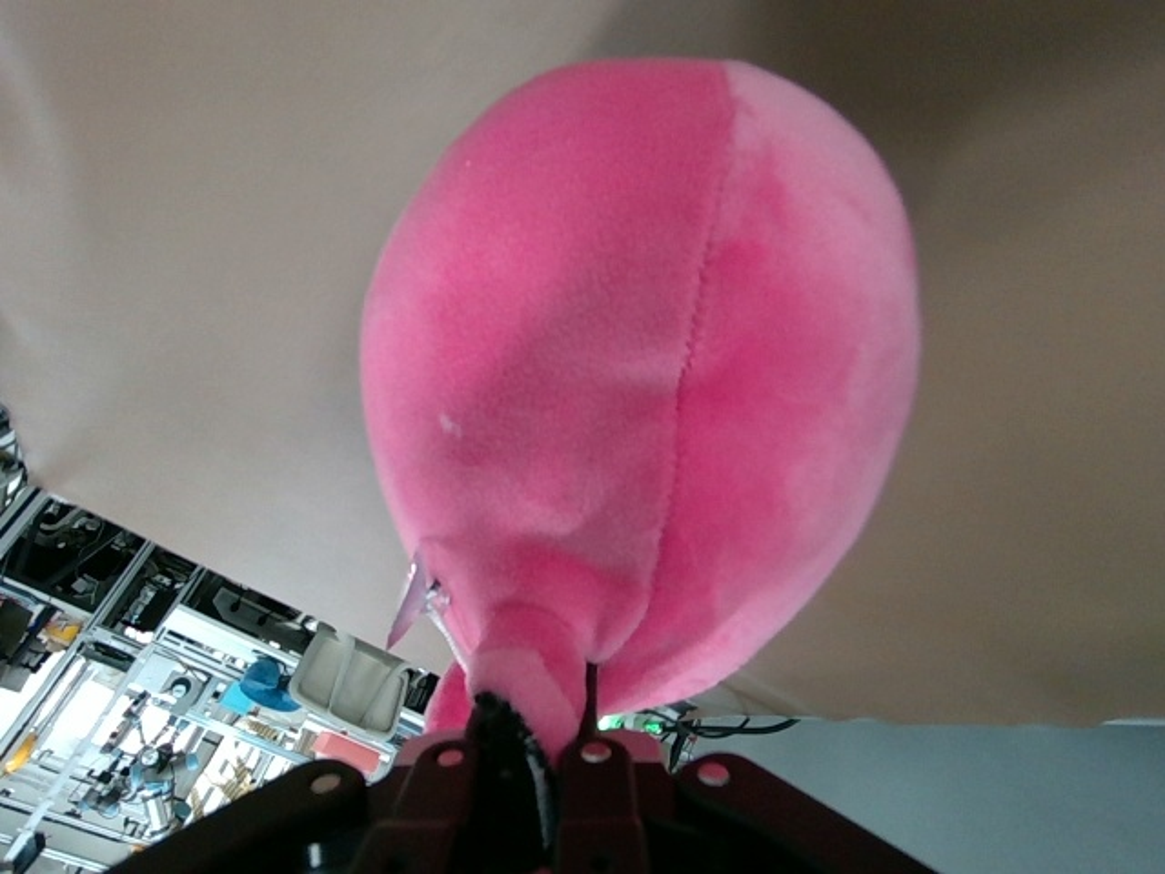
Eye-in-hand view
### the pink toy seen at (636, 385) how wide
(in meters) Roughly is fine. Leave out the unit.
0.14

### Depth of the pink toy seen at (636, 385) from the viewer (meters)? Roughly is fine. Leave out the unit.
0.15

